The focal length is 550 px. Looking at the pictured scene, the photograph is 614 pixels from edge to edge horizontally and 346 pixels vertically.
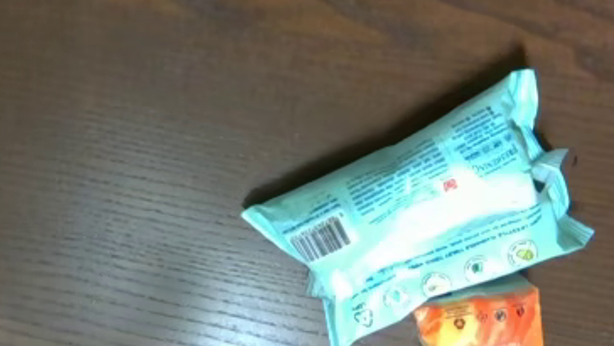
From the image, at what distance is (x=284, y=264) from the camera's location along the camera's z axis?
0.265 m

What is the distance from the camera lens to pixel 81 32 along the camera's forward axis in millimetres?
230

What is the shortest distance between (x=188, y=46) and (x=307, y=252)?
0.104 metres

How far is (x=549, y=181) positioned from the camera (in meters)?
0.246

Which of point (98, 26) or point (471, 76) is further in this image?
point (471, 76)

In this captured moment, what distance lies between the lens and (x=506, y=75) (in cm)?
25.4

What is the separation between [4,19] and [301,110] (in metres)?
0.137

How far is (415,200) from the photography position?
0.237m

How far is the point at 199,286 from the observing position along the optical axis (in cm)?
26.3

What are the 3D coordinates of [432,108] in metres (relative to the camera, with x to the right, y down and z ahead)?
(0.054, -0.028, 0.254)

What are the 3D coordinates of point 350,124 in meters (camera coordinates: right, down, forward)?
(0.018, -0.022, 0.252)

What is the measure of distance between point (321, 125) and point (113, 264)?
119mm

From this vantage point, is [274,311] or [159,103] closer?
[159,103]

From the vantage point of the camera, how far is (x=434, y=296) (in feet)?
0.824

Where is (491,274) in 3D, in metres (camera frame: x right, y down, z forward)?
(0.077, 0.043, 0.246)

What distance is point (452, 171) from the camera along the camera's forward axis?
23.5cm

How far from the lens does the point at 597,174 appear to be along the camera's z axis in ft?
0.884

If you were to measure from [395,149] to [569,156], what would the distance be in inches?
3.24

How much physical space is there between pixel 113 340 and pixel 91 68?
0.136 m

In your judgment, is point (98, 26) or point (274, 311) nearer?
point (98, 26)

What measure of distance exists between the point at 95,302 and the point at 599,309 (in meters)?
0.248
